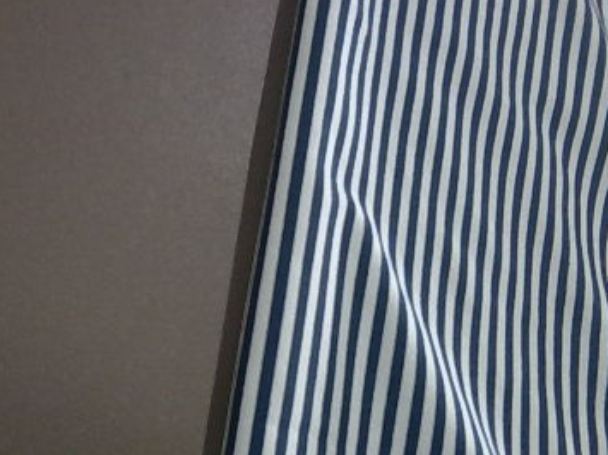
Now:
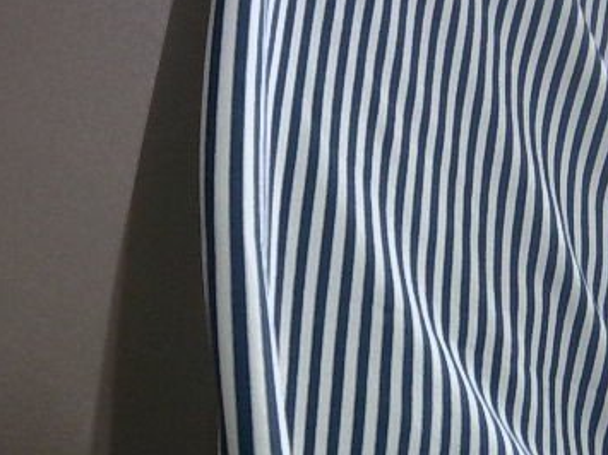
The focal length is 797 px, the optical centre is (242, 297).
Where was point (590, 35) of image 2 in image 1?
out of view
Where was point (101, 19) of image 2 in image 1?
[179, 200]
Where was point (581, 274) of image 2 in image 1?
out of view
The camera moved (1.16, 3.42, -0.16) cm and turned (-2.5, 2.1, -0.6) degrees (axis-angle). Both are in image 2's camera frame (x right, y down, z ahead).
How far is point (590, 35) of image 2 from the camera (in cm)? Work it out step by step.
In image 1: out of view, so can't triangulate
Estimated depth ≈ 26.9 cm
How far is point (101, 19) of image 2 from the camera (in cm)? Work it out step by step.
In image 1: (179, 200)
Lens distortion: small
Without the rotation = (179, 200) rotated by (2.5, -2.1, 0.6) degrees = (150, 163)
Shift in y = 163 - 19 = 144 px
Pixels from centre = 163 - 297 = -134 px
Depth = (focal length · move down - pixels from centre · move ahead) / shift = (797 · 3.42 - (-134) · (-0.16)) / 144 = (2725.74 - 21.44) / 144 = 2704.3 / 144 = 18.8 cm
